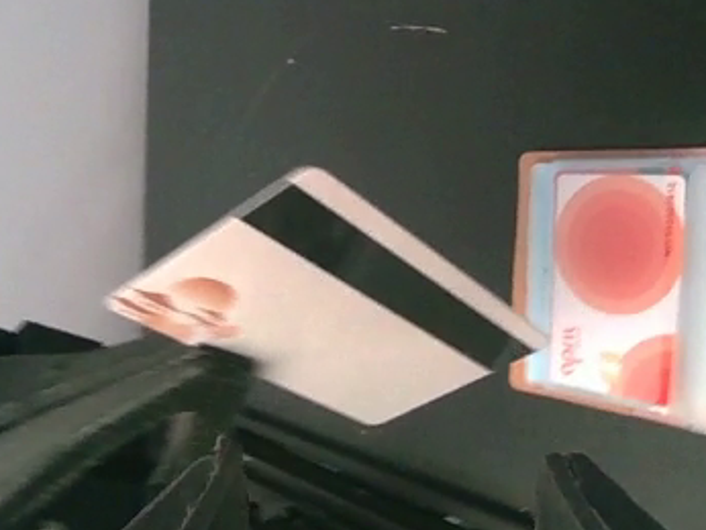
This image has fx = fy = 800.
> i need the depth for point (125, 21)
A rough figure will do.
roughly 0.70 meters
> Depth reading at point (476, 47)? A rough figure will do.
roughly 0.38 meters
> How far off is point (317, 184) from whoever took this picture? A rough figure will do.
roughly 0.13 meters
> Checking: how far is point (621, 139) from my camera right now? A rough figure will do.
roughly 0.32 meters
